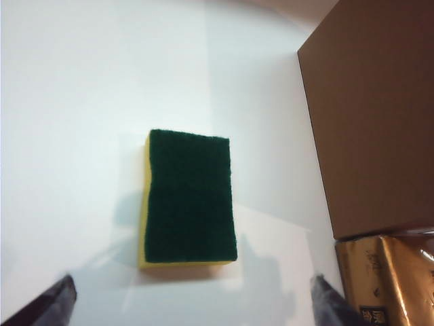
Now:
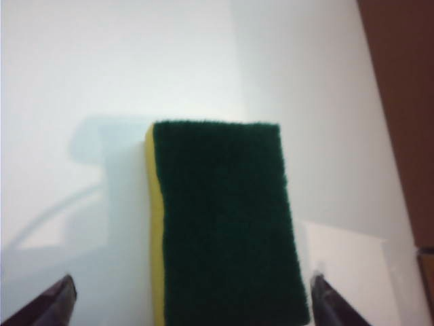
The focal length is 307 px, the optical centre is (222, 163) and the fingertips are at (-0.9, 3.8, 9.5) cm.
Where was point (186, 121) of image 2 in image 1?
[170, 130]
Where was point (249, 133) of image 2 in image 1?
[209, 141]
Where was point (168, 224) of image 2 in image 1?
[153, 186]
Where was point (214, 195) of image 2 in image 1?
[182, 175]
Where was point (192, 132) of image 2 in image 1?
[173, 137]
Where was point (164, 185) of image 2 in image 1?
[152, 165]
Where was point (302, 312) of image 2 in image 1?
[232, 252]
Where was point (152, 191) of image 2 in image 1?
[147, 174]
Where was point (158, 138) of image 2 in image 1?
[152, 138]
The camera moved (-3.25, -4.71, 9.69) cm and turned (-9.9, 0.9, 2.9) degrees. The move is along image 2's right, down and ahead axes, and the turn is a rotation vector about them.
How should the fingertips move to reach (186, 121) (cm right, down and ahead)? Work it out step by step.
Match in image 1: (170, 130)
Lens distortion: small
With the camera's turn undone = (170, 130) rotated by (9.9, -0.9, -2.9) degrees = (160, 78)
Disparity in y = 78 - 121 = -43 px
Pixels from centre = 78 - 163 = -85 px
Depth = (focal length * move down - pixels from centre * move ahead) / disparity = (307 * (-4.71) - (-85) * 9.69) / (-43) = (-1445.97 - (-823.65)) / (-43) = -622.32 / (-43) = 14.5 cm
Right of the camera = (x - centre x) * depth / focal length = (186 - 222) * 14.5 / 307 = -1.7 cm
Down from the camera = (y - centre y) * depth / focal length = (121 - 163) * 14.5 / 307 = -2.0 cm
Offset = (right, down, depth) - fingertips = (-1.7, -2.0, 14.5) - (-0.9, 3.8, 9.5) = (-0.8, -5.8, 5.0) cm
Is that point where the fingertips would close? no
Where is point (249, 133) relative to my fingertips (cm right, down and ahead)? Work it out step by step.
Match in image 1: (209, 141)
Lens distortion: small
With the camera's turn undone = (209, 141) rotated by (9.9, -0.9, -2.9) degrees = (201, 87)
Disparity in x = 201 - 249 = -48 px
Pixels from centre = 201 - 222 = -21 px
Depth = (focal length * move right - pixels from centre * move ahead) / disparity = (307 * (-3.25) - (-21) * 9.69) / (-48) = (-997.75 - (-203.49)) / (-48) = -794.26 / (-48) = 16.5 cm
Right of the camera = (x - centre x) * depth / focal length = (249 - 222) * 16.5 / 307 = 1.5 cm
Down from the camera = (y - centre y) * depth / focal length = (133 - 163) * 16.5 / 307 = -1.6 cm
Offset = (right, down, depth) - fingertips = (1.5, -1.6, 16.5) - (-0.9, 3.8, 9.5) = (2.4, -5.4, 7.0) cm
Is that point where the fingertips would close? no
